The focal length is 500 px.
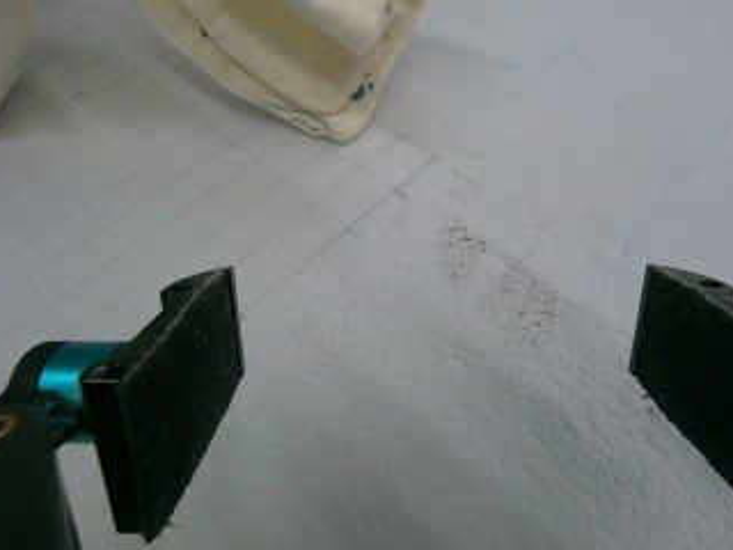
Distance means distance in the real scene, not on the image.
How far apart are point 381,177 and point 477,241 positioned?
0.158 ft

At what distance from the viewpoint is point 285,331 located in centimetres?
15.7

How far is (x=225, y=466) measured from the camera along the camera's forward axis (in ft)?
0.443

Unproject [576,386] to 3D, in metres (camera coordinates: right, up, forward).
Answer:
(0.056, -0.030, 0.131)

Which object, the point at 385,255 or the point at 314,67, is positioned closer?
the point at 385,255

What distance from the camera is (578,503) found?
11.5 centimetres

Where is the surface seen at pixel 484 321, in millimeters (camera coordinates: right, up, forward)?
(35, -14, 147)

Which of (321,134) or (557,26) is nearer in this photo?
(321,134)

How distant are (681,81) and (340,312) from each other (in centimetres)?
16.6

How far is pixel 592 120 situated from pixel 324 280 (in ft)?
0.397

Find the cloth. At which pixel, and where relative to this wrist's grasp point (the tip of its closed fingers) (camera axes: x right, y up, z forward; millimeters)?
[289, 53], offset (-43, 92, 82)

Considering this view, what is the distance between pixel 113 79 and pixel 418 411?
246mm

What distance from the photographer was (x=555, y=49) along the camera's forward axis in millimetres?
220

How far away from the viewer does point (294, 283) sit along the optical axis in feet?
0.550

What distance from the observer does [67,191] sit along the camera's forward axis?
0.715 ft

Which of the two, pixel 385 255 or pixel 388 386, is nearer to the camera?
pixel 388 386

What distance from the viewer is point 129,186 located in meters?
0.213

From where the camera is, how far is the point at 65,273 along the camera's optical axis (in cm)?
18.9
